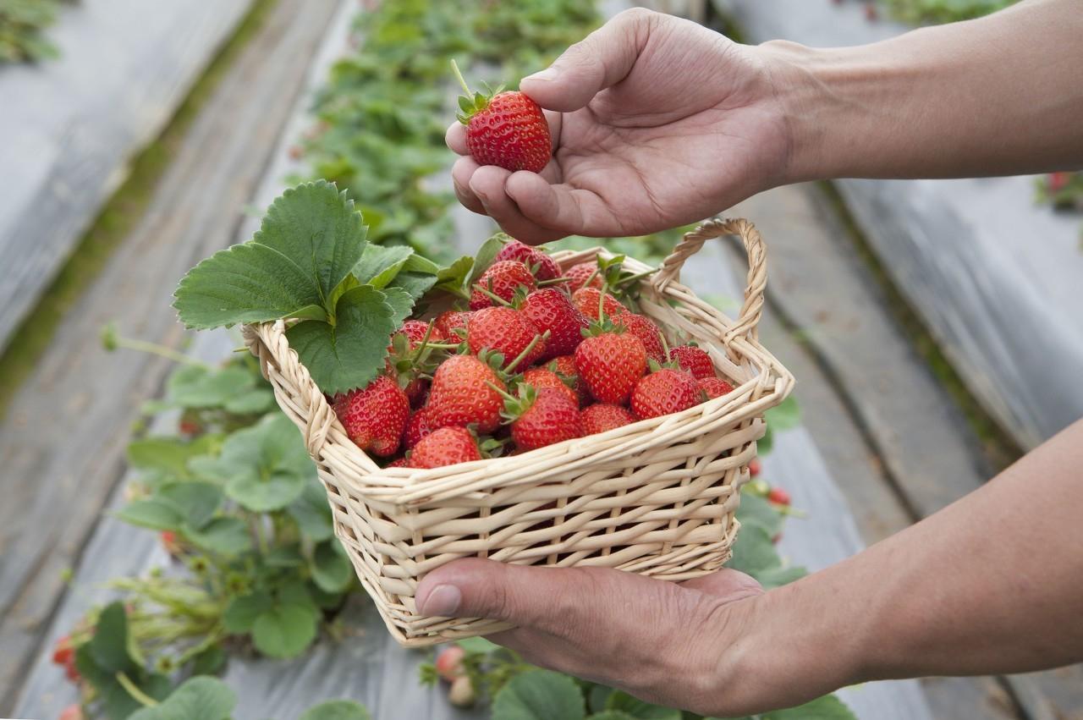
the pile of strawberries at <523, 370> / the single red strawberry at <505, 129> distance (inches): 4.0
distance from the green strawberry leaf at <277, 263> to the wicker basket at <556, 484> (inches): 5.6
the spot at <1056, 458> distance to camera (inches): 17.5
